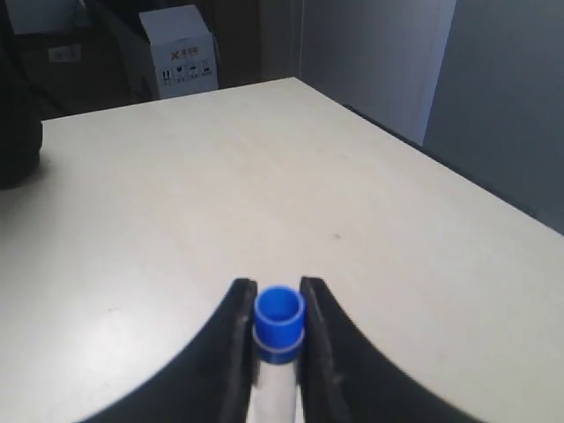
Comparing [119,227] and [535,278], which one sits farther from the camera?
[119,227]

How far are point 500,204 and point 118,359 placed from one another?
41.0cm

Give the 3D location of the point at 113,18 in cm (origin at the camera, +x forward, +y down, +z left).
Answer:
(153.5, -61.4, 58.8)

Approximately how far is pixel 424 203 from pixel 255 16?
4.660ft

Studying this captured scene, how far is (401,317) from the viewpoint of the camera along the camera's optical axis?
345 mm

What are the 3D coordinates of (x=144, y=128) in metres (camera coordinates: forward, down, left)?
(0.613, -0.093, 0.191)

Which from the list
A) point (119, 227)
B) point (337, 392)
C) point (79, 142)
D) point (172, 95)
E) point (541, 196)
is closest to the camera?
point (337, 392)

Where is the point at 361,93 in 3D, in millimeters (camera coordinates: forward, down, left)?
(1219, -281, -226)

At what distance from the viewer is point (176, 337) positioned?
1.064 feet

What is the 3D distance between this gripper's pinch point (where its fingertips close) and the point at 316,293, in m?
0.019

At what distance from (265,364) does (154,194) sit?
40.4 cm

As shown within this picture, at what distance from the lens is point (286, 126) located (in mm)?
632

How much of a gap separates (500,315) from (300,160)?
28.6cm

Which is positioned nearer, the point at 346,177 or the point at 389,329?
the point at 389,329

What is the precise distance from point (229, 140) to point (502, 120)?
0.539m

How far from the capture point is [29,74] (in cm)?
147.9

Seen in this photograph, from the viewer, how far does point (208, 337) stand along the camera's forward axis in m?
0.085

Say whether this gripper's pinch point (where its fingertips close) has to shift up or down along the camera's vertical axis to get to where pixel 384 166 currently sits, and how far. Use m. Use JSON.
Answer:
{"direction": "up", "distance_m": 0.067}

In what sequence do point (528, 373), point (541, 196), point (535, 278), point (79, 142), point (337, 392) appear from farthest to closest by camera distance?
point (541, 196), point (79, 142), point (535, 278), point (528, 373), point (337, 392)

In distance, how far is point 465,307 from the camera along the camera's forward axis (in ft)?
1.166

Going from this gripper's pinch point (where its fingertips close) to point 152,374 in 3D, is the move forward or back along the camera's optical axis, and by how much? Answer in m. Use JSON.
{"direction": "forward", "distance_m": 0.179}

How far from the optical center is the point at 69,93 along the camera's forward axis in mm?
1574

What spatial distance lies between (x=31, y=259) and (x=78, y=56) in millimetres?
1382

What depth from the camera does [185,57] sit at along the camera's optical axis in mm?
1430

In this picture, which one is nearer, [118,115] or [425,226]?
[425,226]

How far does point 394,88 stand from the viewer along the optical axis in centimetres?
108.4

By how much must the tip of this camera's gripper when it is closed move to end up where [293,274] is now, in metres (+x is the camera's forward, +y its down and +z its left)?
(0.261, 0.039, -0.012)
